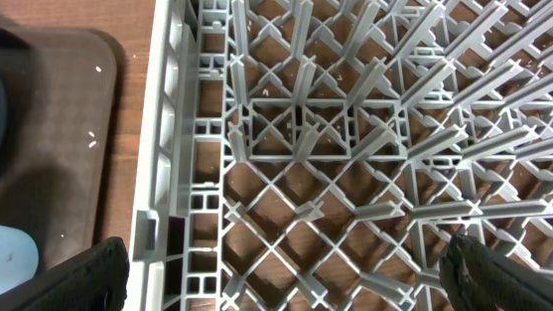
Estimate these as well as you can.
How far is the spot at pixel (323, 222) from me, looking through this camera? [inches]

11.6

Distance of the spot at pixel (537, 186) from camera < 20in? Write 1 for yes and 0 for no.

1

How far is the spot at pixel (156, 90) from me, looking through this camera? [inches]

8.3

